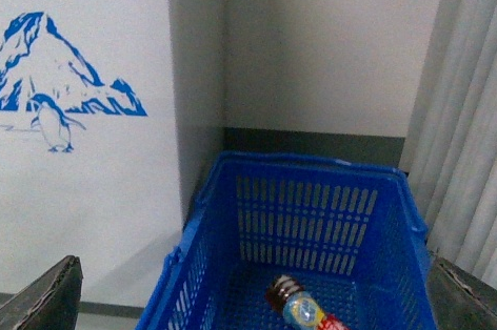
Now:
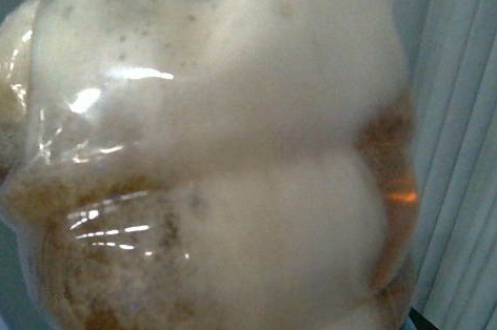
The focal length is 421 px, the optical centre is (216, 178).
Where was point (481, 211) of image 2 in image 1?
out of view
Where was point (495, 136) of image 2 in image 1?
out of view
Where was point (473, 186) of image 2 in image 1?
out of view
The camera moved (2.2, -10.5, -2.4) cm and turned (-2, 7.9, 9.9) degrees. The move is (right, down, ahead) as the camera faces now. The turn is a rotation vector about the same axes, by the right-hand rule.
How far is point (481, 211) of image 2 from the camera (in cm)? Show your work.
Same point in image 1: out of view, so can't triangulate
Depth by eye ≈ 48.0 cm
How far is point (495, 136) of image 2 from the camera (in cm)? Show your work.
Same point in image 1: out of view, so can't triangulate
Depth by eye ≈ 44.0 cm
